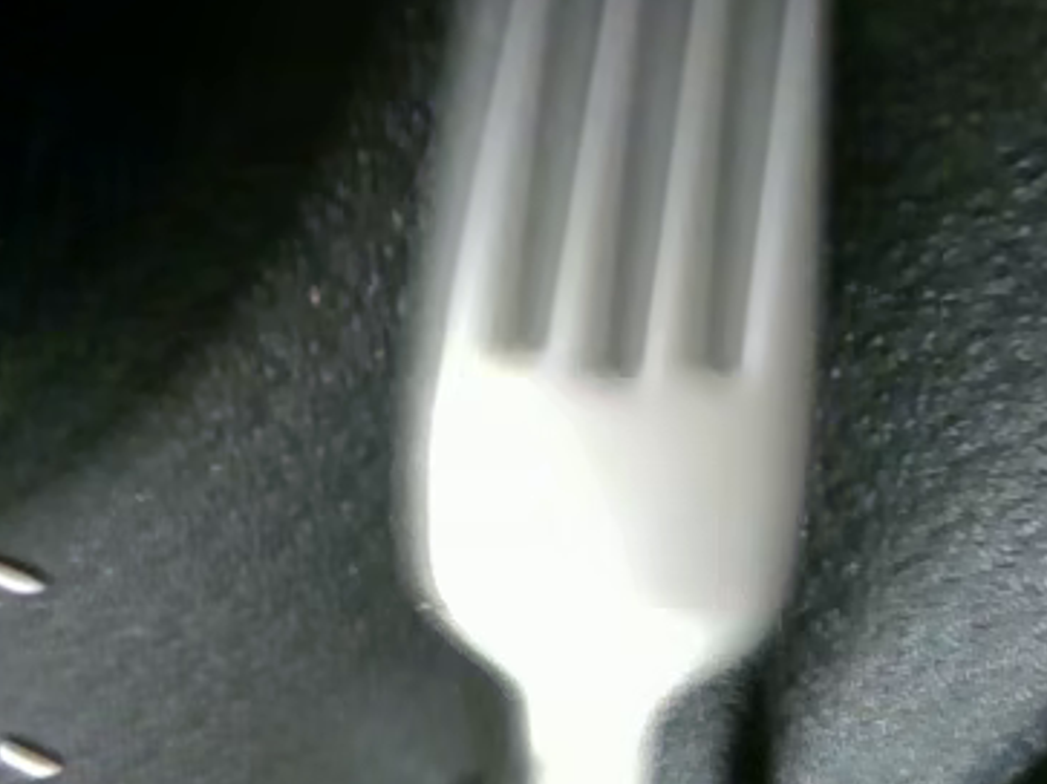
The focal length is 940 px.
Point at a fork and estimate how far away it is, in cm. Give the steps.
Position in the image: (610, 404)
Endpoints: (410, 467), (801, 489)
Size in pixels = sqrt((801 - 410)^2 + (489 - 467)^2) = 392 px
Physical size ≈ 2.9 cm
Depth = focal length * physical size / size in pixels = 940 * 2.9 / 392 = 7.0 cm
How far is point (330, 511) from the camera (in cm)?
8.1
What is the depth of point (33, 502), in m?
0.084
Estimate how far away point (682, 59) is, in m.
0.057
